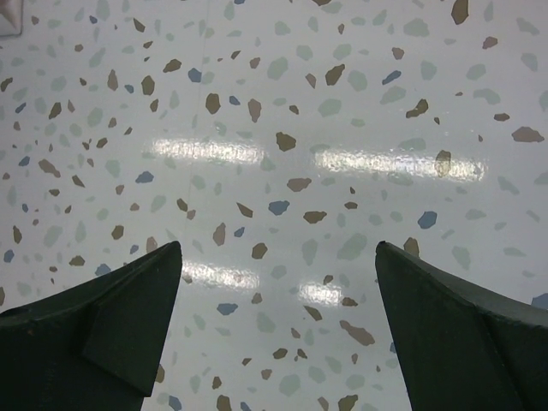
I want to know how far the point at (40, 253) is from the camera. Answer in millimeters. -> Somewhere near 350 mm.
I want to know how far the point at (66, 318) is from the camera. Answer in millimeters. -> Somewhere near 70 mm.
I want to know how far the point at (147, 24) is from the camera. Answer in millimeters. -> Somewhere near 321 mm.
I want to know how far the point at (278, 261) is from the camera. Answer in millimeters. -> Somewhere near 292 mm.
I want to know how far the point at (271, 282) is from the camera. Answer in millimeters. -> Somewhere near 293 mm.
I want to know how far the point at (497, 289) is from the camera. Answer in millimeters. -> Somewhere near 252 mm.
